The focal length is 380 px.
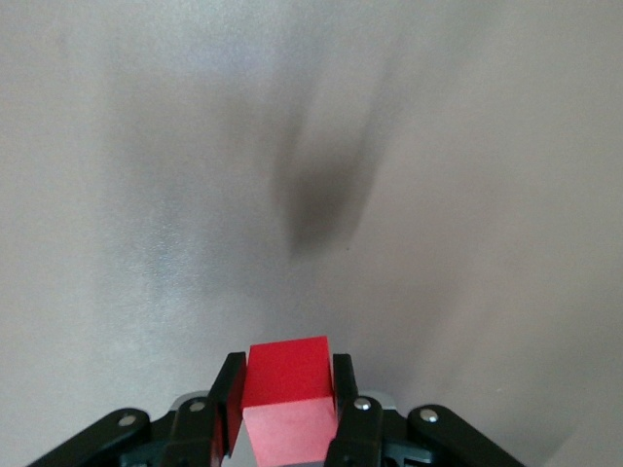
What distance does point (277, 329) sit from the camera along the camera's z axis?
0.830 ft

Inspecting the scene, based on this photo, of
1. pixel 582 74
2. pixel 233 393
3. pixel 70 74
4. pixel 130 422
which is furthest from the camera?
pixel 582 74

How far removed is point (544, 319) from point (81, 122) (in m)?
0.335

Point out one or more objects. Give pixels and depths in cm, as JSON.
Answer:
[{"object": "red cube", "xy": [288, 395], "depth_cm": 13.7}]

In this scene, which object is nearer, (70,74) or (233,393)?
(233,393)

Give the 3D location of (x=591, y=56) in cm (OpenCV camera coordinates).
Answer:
(15.2, -9.7, 20.4)

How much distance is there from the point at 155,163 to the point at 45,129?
50mm

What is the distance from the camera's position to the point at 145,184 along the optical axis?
19.5 centimetres

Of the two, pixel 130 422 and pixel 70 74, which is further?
pixel 70 74

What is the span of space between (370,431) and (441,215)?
16.1 centimetres

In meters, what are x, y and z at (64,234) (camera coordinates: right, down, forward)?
(-0.133, 0.000, 0.200)

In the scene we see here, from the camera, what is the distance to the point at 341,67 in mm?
186

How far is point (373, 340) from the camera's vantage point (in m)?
0.272

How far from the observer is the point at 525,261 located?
26.2 centimetres

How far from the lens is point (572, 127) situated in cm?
22.2

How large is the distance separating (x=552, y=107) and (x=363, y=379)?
222 mm

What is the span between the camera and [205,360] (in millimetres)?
255

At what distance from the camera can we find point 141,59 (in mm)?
170
